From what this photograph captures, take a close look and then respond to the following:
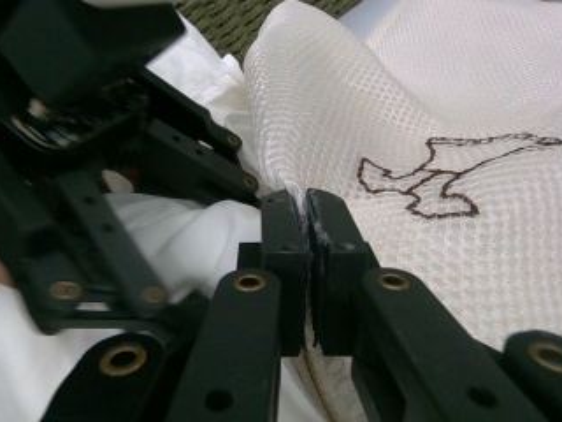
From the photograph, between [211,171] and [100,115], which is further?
[211,171]

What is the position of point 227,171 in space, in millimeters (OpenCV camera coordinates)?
(-23, -17, 161)

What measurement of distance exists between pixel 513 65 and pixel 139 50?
0.237m

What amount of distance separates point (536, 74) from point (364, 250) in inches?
9.17

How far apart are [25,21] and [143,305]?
81mm

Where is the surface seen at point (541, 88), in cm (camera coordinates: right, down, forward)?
(15.9, -7.4, 23.3)

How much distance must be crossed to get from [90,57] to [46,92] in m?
0.018

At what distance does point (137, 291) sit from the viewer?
11.4 centimetres

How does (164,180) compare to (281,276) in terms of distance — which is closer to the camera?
(281,276)

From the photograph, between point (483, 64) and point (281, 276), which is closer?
point (281, 276)

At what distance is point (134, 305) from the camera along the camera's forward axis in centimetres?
11.2

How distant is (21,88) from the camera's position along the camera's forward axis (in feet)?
0.374

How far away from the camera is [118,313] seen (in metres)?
0.114

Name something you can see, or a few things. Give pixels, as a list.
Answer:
- mesh bag (475, 201)

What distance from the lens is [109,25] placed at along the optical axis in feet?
0.325

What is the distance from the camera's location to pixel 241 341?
56mm

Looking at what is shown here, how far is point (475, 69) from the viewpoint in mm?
251

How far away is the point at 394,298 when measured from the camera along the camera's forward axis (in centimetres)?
6.7
